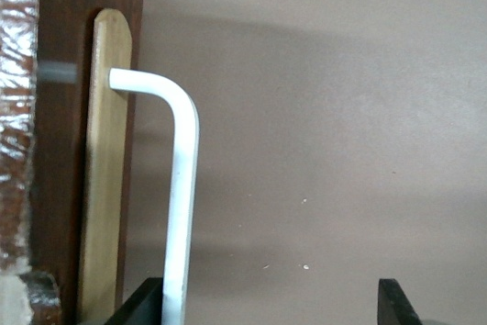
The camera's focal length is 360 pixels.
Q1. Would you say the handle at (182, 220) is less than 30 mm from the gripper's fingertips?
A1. no

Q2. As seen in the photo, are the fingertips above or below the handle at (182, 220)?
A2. below

